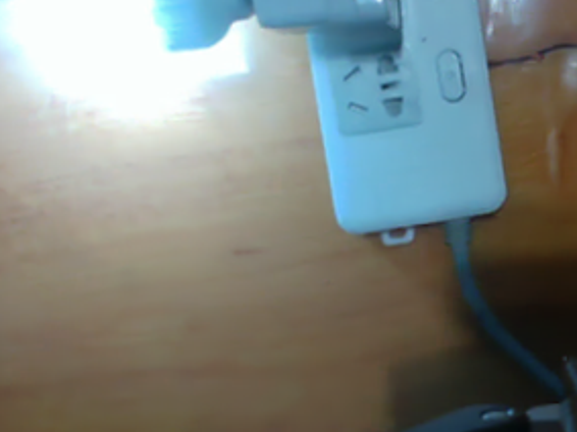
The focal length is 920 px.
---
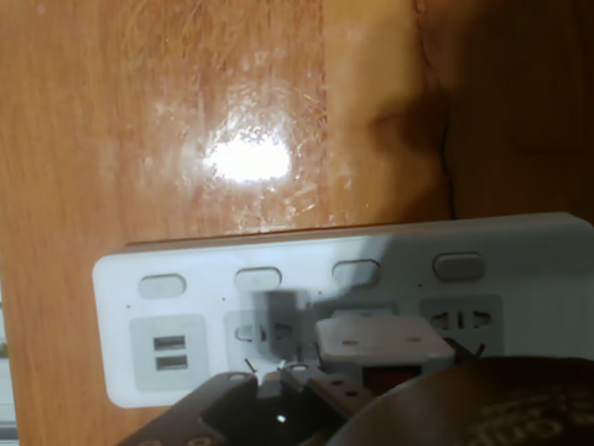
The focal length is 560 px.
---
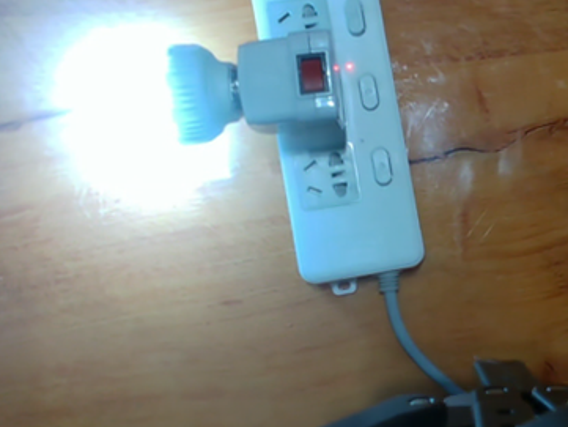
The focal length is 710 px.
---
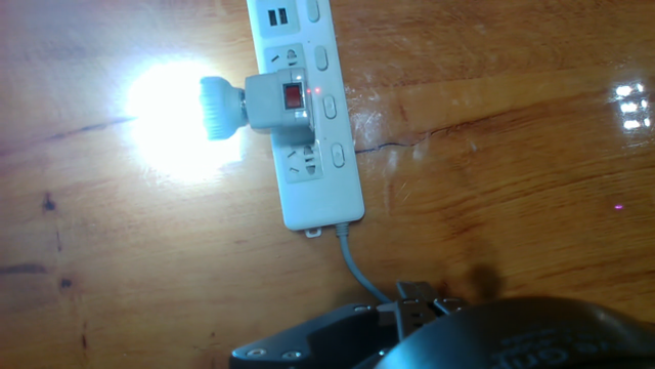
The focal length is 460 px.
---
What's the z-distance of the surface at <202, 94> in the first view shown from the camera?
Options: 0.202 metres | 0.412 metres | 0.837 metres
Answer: 0.412 metres
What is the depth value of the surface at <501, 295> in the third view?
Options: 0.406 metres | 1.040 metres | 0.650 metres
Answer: 0.406 metres
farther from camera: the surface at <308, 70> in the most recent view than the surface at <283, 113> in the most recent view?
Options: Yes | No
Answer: Yes
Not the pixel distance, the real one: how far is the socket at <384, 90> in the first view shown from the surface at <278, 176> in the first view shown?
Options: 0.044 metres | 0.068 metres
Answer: 0.068 metres
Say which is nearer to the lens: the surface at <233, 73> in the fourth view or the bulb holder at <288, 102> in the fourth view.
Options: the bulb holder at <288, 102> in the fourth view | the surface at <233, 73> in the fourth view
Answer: the bulb holder at <288, 102> in the fourth view
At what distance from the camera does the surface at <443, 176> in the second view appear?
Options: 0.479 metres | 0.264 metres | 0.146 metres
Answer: 0.264 metres
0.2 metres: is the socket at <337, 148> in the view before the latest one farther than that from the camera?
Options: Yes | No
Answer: Yes
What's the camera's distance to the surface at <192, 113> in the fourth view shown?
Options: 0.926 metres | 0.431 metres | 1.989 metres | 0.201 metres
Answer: 0.431 metres
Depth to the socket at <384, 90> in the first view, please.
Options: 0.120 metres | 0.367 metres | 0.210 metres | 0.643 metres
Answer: 0.367 metres
